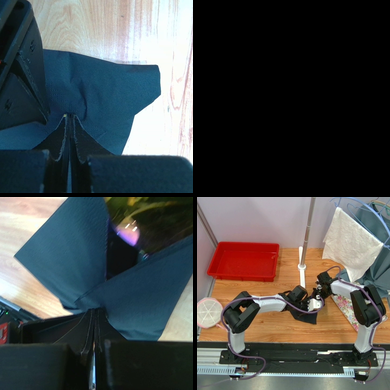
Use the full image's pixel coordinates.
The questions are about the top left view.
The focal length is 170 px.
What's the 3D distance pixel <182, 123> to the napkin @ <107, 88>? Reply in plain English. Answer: distance from pixel <182, 123> to the napkin @ <107, 88> is roughly 7.4 cm
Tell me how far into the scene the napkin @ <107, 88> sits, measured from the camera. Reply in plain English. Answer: From the lens, the napkin @ <107, 88> is about 14.8 cm away.
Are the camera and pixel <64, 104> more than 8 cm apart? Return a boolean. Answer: True
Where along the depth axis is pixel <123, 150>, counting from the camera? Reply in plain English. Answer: The depth of pixel <123, 150> is 16.2 cm.
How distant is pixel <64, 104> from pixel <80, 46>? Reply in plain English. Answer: From pixel <80, 46> to pixel <64, 104> it is 5.1 cm.
